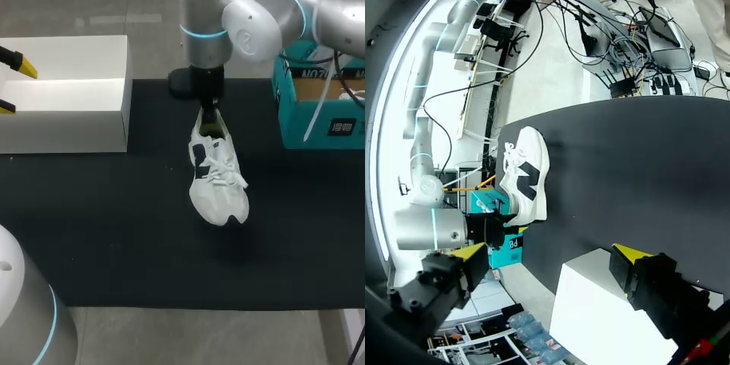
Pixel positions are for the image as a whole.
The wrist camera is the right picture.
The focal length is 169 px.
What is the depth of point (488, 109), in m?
3.243
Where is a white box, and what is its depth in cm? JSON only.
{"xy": [607, 319], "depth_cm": 23.5}
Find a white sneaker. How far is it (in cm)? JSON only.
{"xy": [525, 172], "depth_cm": 45.0}
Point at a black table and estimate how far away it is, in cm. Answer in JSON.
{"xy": [671, 175], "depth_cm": 28.2}
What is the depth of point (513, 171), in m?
0.443
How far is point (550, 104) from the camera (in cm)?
181.6
